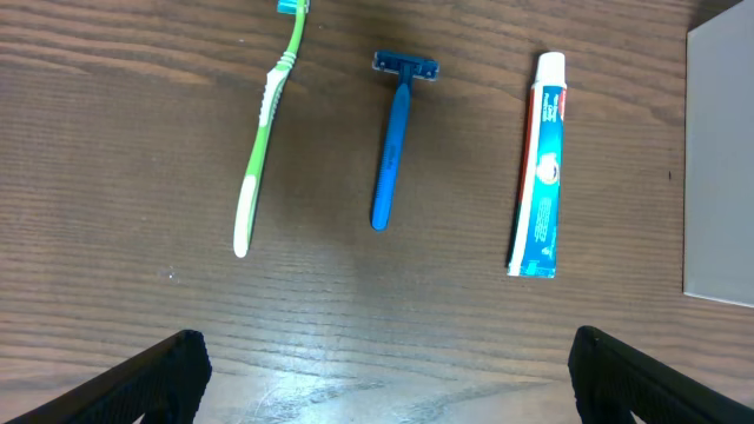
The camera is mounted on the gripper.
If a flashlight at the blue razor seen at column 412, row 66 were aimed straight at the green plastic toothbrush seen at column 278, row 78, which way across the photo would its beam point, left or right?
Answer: left
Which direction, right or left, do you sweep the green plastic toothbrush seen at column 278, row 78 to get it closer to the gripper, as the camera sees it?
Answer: right
